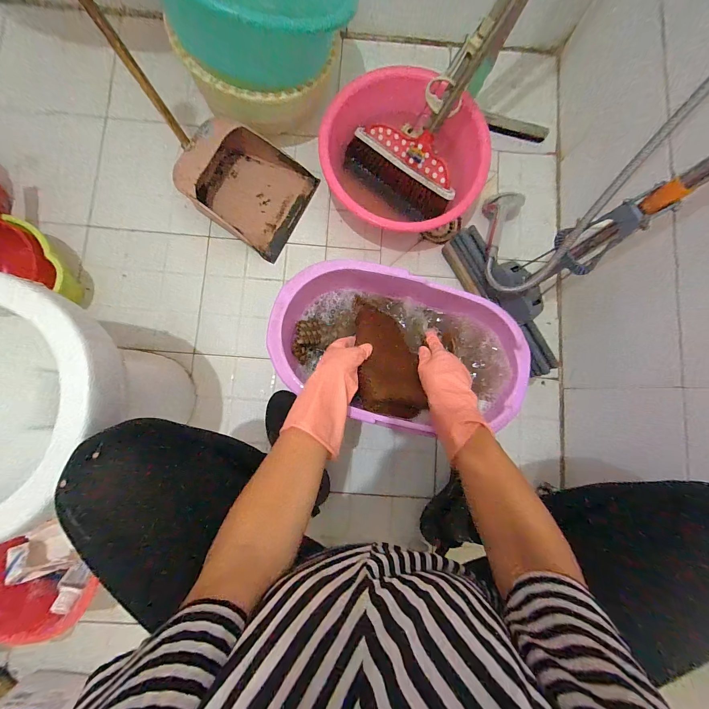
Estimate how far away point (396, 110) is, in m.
0.712
